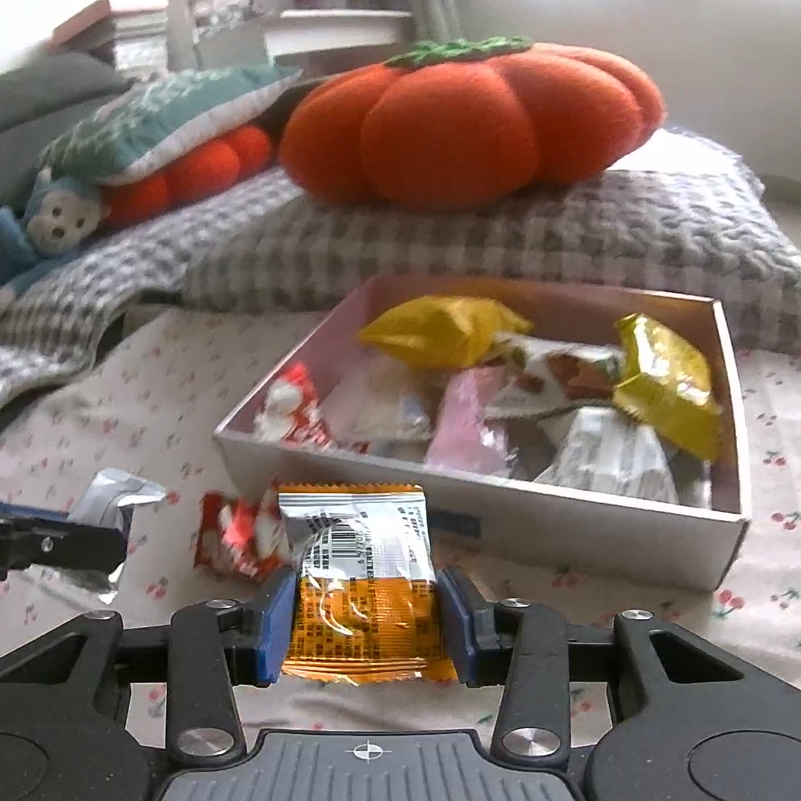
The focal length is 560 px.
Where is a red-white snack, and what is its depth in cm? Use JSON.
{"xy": [291, 417], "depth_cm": 28.7}
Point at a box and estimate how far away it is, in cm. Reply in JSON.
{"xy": [601, 535], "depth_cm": 20.8}
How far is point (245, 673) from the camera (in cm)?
8.8
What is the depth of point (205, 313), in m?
0.532
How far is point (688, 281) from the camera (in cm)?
34.2
